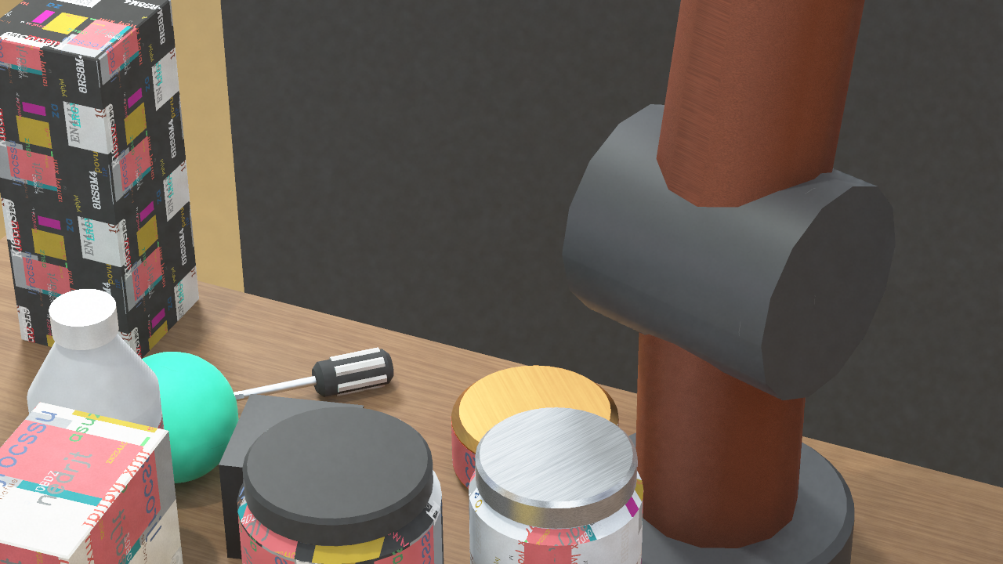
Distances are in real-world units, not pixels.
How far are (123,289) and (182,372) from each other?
10.4cm

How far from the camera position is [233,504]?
3.802ft

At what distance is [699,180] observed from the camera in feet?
3.385

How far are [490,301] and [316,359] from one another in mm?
360

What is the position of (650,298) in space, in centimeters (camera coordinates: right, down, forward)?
(6.5, 0.7, 105.3)

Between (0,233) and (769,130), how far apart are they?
2229mm

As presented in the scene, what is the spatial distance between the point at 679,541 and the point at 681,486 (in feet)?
0.107

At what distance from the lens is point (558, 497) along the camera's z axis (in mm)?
1022

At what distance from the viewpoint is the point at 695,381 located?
1078 millimetres

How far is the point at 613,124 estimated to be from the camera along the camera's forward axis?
1544 millimetres

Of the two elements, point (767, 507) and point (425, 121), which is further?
point (425, 121)

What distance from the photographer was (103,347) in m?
1.087

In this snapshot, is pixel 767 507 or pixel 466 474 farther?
pixel 466 474

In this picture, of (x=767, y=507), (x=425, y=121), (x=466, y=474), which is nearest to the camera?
(x=767, y=507)

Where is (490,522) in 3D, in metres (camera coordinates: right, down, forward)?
(-0.005, 0.104, 1.037)

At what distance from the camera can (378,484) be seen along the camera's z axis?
39.93 inches

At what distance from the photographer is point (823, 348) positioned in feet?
3.495
